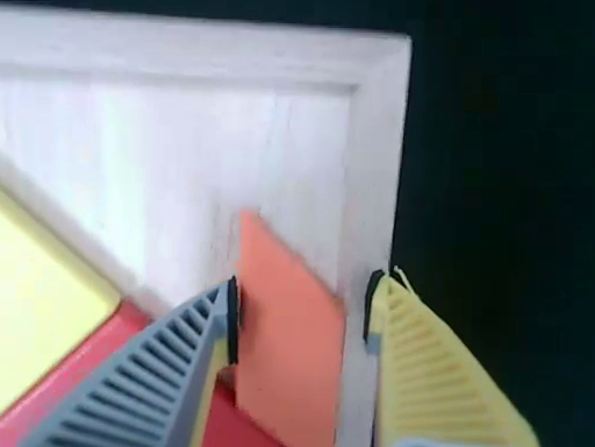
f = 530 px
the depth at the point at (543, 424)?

0.147m

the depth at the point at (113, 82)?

0.105m

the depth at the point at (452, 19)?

0.113m

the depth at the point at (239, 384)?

0.121m

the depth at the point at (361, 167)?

0.118m

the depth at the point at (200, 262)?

0.118m

